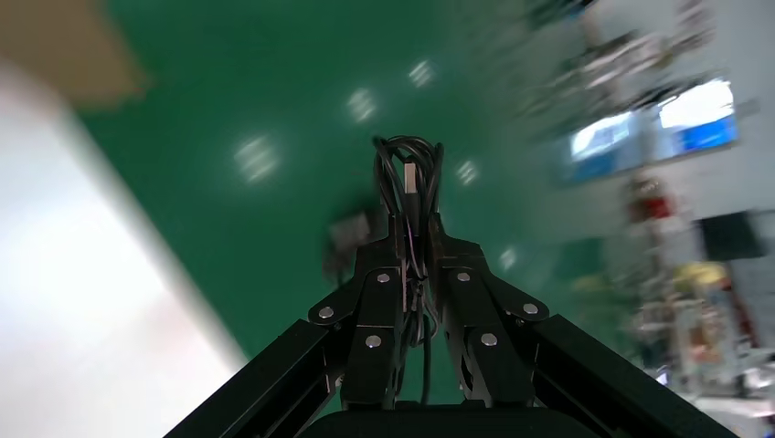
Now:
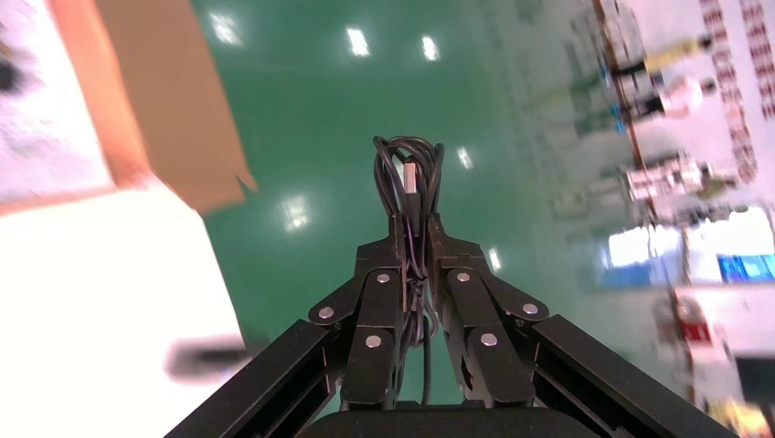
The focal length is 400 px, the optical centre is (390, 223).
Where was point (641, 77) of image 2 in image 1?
out of view
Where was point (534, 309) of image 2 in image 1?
on the gripper
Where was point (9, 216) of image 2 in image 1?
out of view
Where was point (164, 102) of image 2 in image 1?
out of view
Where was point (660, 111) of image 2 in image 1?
out of view
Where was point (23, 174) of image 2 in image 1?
out of view
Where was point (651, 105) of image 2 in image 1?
out of view
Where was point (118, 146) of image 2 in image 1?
out of view
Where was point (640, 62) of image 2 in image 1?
out of view
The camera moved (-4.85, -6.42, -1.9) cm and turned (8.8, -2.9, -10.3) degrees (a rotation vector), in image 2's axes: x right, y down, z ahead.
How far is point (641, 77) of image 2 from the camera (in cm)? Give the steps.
Same point in image 1: out of view, so can't triangulate
Estimated depth ≈ 287.5 cm
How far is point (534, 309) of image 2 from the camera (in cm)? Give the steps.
Same point in image 1: it moves with the camera, so can't triangulate
Estimated depth ≈ 10.2 cm
